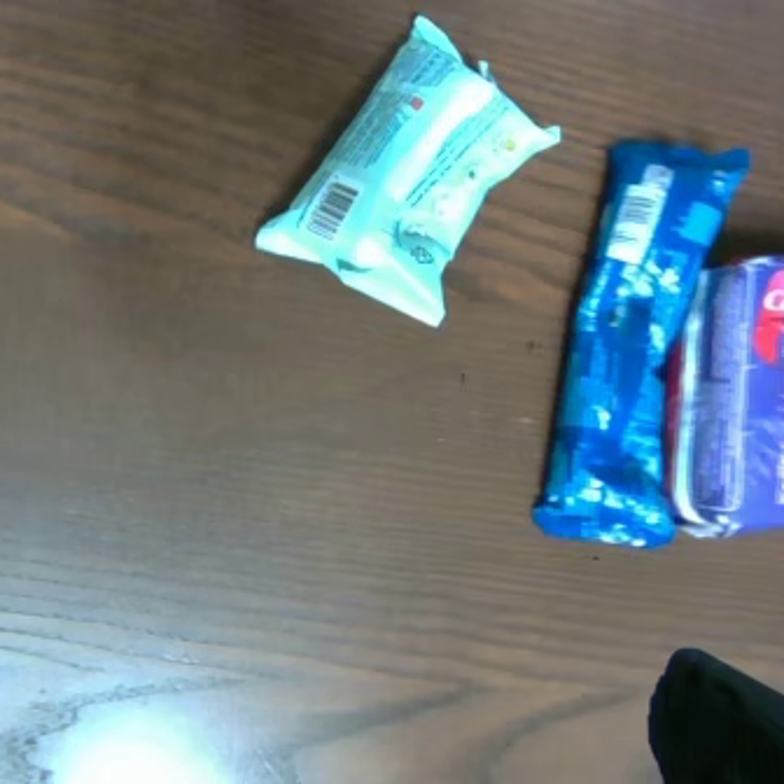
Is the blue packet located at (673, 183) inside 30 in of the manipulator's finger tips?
Yes
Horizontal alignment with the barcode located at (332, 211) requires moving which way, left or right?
Right
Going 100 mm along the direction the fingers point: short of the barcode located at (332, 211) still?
Yes
